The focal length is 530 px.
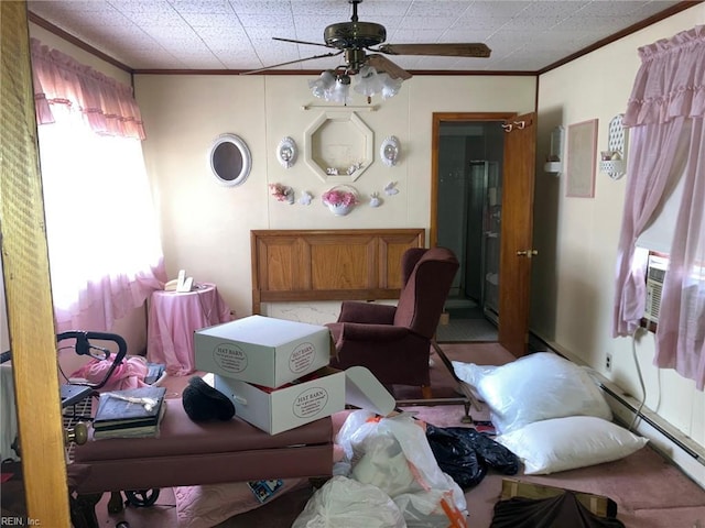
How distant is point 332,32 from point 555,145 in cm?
228

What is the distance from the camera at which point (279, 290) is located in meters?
4.40

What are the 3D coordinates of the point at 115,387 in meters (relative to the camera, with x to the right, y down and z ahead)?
(-1.38, 0.72, 3.08)

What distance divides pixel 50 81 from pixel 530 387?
2.97 m

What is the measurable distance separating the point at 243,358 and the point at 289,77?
9.76 feet

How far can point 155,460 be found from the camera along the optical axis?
6.06 feet

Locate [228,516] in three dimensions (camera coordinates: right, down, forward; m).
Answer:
(-0.48, 0.98, 2.07)

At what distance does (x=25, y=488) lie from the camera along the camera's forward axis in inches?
29.5

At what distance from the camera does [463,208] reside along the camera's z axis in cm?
609

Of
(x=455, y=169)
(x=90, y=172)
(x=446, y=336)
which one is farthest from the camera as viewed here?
(x=455, y=169)

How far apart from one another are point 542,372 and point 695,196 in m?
1.22

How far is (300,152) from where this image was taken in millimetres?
4305

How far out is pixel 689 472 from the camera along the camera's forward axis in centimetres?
249

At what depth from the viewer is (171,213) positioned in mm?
4344

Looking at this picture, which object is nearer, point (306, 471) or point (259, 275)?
point (306, 471)

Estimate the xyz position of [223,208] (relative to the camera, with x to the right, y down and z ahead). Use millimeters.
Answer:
(-1059, -455, 4348)

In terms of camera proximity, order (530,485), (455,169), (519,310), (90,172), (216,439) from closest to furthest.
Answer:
(216,439) < (530,485) < (90,172) < (519,310) < (455,169)

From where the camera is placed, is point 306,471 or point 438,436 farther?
point 438,436

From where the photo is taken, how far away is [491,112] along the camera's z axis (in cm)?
435

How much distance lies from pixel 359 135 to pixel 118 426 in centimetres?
311

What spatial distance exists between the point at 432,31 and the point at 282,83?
60.2 inches

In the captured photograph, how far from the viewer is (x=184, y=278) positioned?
4.03m

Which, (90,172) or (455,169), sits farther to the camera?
(455,169)
